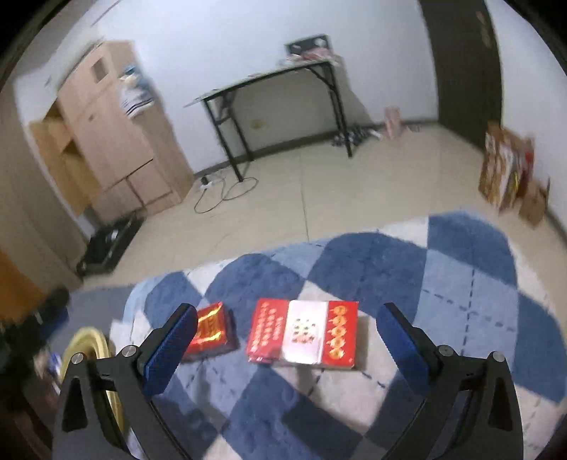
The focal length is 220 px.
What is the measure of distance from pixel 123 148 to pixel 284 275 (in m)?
1.75

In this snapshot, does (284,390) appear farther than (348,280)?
No

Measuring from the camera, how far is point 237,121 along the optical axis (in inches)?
61.89

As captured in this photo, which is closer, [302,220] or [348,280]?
[348,280]

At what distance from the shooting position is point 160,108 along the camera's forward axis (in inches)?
54.68

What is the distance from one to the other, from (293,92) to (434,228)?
5.456ft

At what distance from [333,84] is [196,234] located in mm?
1224

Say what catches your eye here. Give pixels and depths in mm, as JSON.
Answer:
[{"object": "dark red pack", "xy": [212, 333], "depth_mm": 205}]

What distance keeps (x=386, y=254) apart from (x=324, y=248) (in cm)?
7.2

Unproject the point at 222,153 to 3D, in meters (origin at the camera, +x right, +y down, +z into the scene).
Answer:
(-0.568, -0.780, 1.775)

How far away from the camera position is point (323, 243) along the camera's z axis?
0.26 meters

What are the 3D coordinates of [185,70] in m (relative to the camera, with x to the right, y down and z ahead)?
(-0.800, -1.356, 1.193)

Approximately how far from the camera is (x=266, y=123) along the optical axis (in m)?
1.60

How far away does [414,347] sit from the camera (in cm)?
6.9

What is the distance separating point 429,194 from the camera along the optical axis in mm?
929

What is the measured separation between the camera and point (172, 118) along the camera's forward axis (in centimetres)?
148.4

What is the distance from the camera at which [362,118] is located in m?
1.56

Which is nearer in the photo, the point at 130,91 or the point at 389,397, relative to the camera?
the point at 389,397
